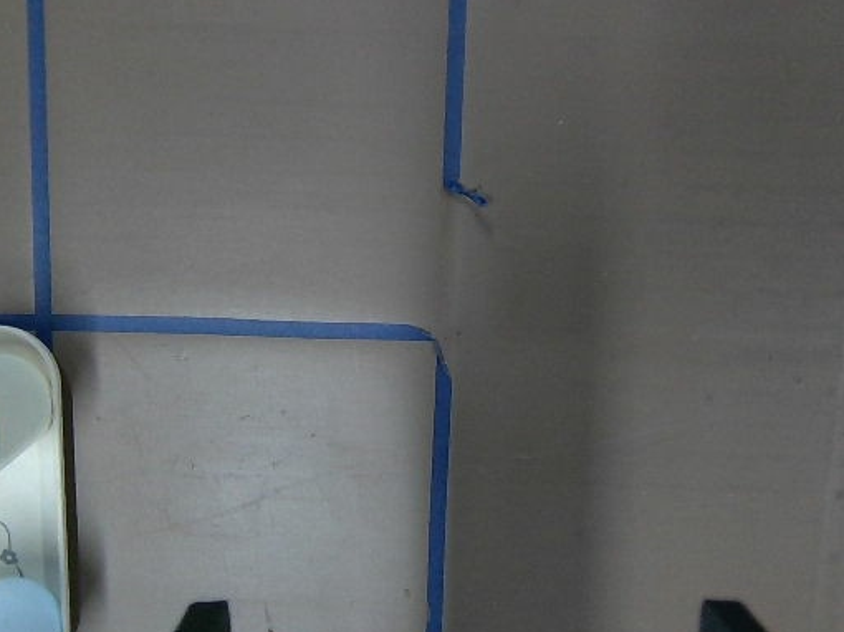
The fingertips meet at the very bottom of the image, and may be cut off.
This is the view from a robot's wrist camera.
how far left or right do the fingers have to go to be in line with the tray at column 5, row 531
Tell me briefly. From here, 26.9 centimetres to the left.
How far past the fingertips, in the pointing direction, is the tray at column 5, row 531? Tell me briefly. 30.7 centimetres along the approach axis.
